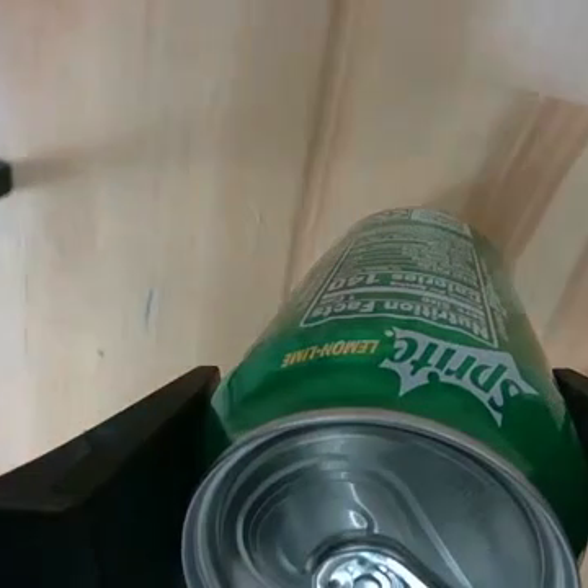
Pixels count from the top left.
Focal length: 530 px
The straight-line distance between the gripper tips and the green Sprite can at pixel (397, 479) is 1.7 inches.
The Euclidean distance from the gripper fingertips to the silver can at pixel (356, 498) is 1.6 inches.
